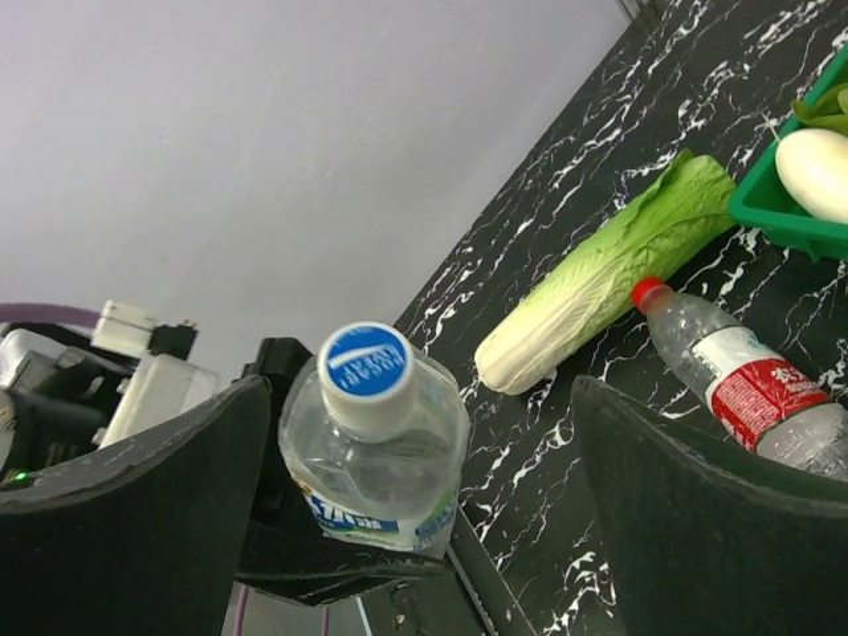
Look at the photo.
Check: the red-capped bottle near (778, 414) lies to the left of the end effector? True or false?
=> false
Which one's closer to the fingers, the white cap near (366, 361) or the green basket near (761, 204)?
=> white cap
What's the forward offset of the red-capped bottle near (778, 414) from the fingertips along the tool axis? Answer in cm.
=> 8.3
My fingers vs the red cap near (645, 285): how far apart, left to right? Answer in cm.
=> right by 19.8
